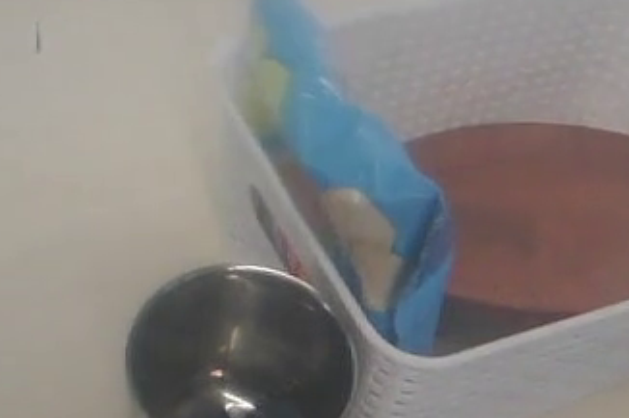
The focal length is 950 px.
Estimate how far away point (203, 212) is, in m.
0.428
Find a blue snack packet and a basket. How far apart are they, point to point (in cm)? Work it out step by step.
Blue snack packet: pixel (386, 222), depth ≈ 25.6 cm
Basket: pixel (604, 43), depth ≈ 43.3 cm
Gap in the image plane ≈ 15.0 cm
Depth gap = 43.3 - 25.6 = 17.7 cm
Total distance = sqrt(gap in the image plane^2 + depth gap^2) = sqrt(15.0^2 + 17.7^2) = 23.2 cm
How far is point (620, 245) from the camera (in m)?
0.368
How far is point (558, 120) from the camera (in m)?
0.461
